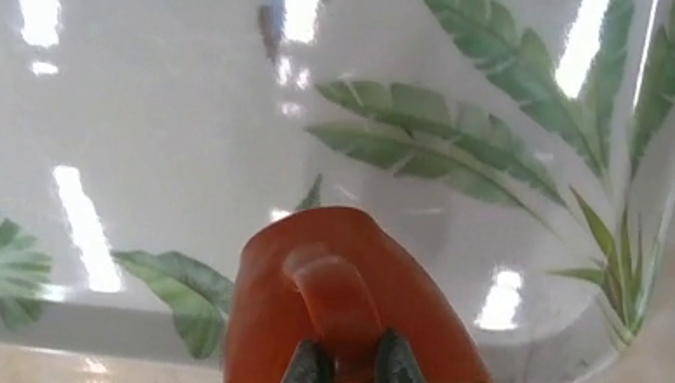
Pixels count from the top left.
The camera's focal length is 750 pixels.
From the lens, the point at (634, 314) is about 22 centimetres away.
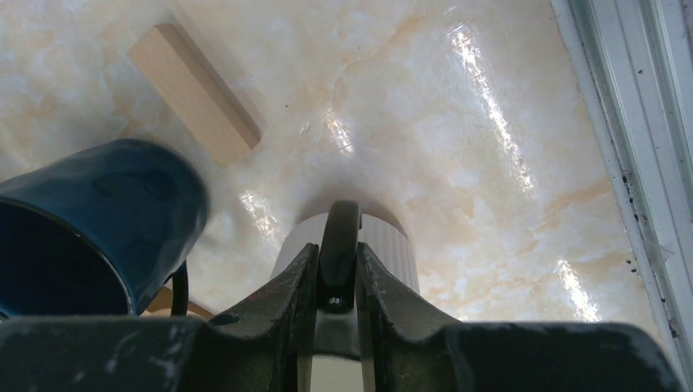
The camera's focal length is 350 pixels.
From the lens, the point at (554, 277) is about 22 centimetres away.
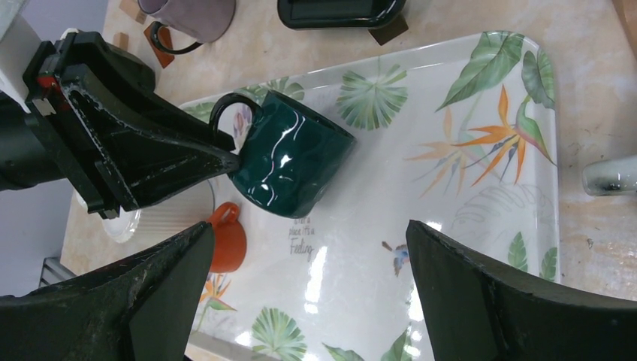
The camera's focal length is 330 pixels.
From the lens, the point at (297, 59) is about 37 centimetres away.
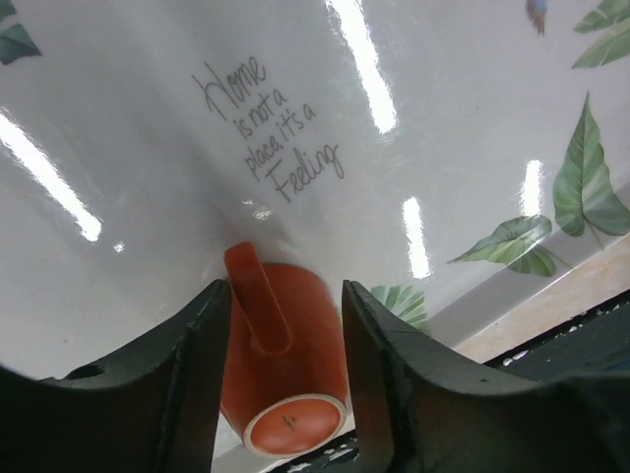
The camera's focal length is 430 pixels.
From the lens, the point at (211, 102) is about 14 centimetres away.
